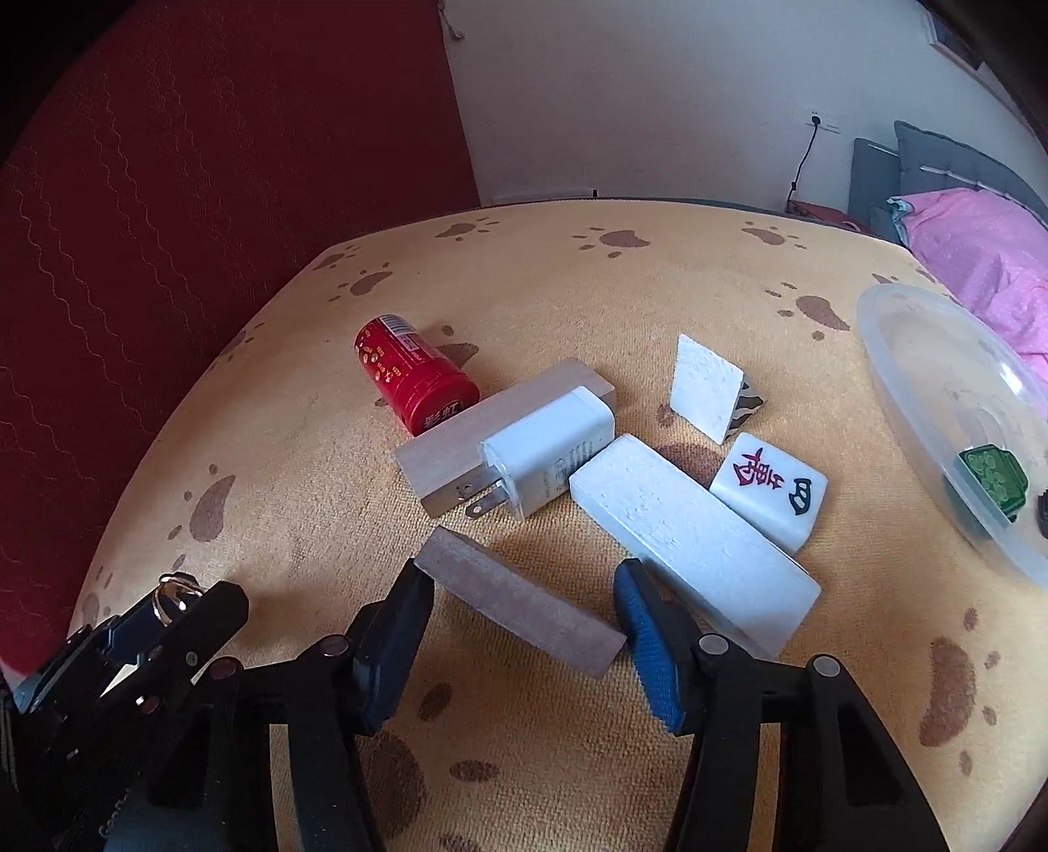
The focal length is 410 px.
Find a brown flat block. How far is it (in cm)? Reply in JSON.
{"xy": [518, 607], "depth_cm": 9.6}
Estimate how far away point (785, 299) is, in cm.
21.1
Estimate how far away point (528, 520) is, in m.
0.144
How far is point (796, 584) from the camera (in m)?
0.098
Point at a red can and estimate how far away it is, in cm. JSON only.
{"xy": [413, 374], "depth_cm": 16.2}
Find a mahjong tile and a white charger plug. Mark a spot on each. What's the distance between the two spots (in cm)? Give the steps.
Mahjong tile: at (770, 492), depth: about 11.4 cm
White charger plug: at (544, 459), depth: about 12.6 cm
Difference in the image plane: about 7.4 cm
Depth difference = 12.6 - 11.4 = 1.2 cm
Distance = sqrt(difference in the image plane^2 + depth difference^2) = sqrt(7.4^2 + 1.2^2) = 7.5 cm
